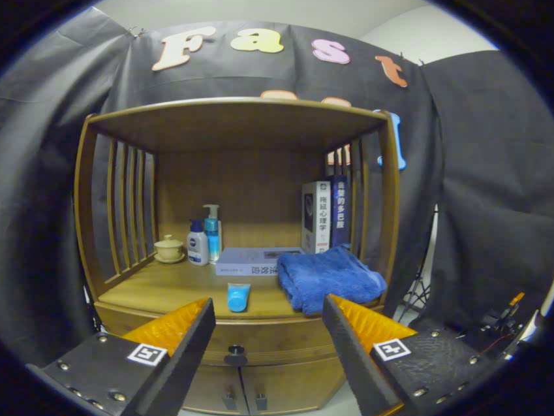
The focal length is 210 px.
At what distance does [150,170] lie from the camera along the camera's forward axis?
57.5 centimetres

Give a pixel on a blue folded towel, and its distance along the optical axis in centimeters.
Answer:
[329, 279], 32.5 centimeters

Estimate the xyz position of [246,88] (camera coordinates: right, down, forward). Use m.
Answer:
(-0.109, -0.516, 0.678)

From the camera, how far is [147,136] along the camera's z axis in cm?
40.8

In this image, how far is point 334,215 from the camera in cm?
48.8

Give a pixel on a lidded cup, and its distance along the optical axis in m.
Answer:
(169, 248), 0.521 m

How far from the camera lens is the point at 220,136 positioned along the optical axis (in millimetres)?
475

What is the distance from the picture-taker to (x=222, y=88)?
2.173ft

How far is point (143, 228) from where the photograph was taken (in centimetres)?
52.2

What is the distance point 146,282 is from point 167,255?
0.139 meters

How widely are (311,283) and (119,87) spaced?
1002mm

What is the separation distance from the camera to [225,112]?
334mm

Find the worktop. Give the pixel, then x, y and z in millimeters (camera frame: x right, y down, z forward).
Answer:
[160, 292], at (-234, 193, 351)

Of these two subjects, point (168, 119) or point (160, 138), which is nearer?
point (168, 119)

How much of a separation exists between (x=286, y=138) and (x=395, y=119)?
2.164 ft

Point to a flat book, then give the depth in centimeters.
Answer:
[254, 262], 49.0 centimeters

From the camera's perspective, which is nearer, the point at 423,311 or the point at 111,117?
the point at 111,117

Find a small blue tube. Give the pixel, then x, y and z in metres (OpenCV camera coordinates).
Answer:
(238, 297), at (-0.061, 0.163, 0.309)

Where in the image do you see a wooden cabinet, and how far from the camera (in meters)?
[238,237], 0.646 meters

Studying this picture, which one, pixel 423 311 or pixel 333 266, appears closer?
pixel 333 266

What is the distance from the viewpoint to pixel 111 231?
1.165 ft

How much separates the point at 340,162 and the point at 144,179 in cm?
57.3

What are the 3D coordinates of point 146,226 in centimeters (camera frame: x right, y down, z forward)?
(-38.6, 5.7, 54.9)
